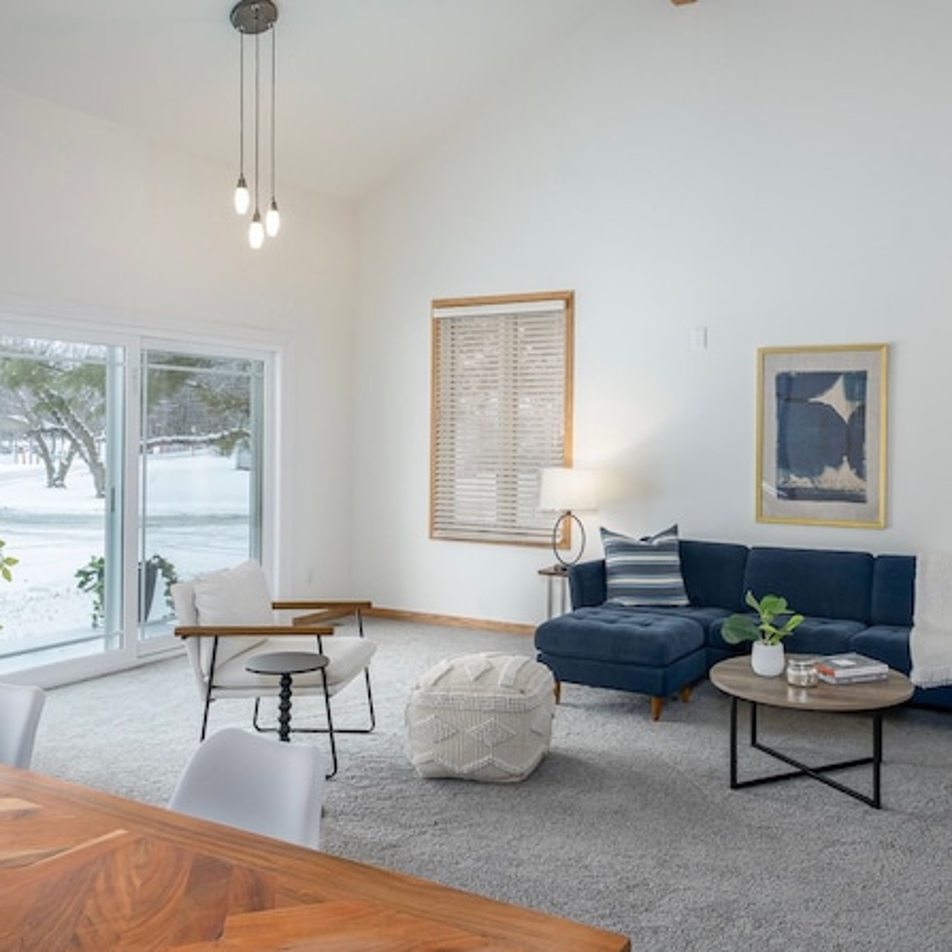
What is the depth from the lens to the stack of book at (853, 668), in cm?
428.5
